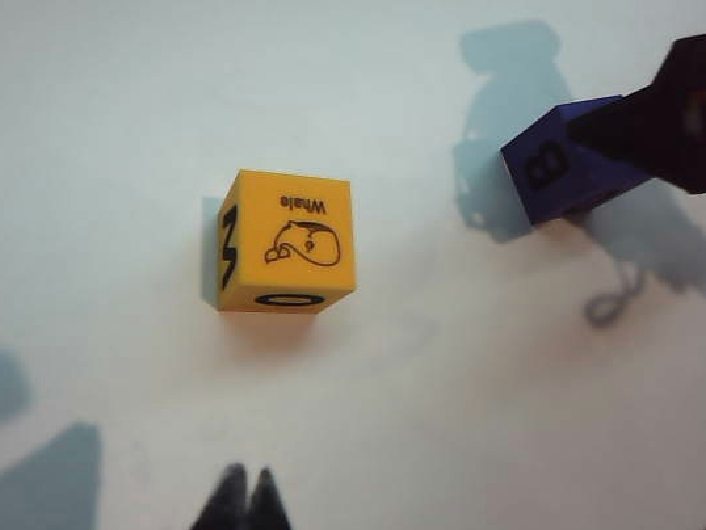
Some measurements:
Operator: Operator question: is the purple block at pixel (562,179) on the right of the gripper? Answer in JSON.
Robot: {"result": true}
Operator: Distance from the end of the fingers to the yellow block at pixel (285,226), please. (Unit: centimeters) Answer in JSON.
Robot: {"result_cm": 16}
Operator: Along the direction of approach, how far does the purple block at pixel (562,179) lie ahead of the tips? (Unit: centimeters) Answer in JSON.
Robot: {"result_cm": 24}
